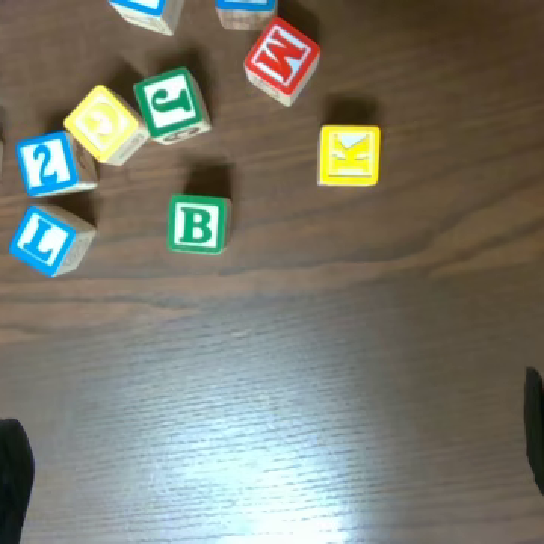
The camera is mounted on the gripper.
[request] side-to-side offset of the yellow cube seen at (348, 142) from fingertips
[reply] Right by 42 mm.
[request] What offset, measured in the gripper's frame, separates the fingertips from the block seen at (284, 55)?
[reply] Right by 9 mm, then up by 67 mm, then forward by 202 mm.
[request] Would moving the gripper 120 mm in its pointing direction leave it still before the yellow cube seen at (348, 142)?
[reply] Yep.
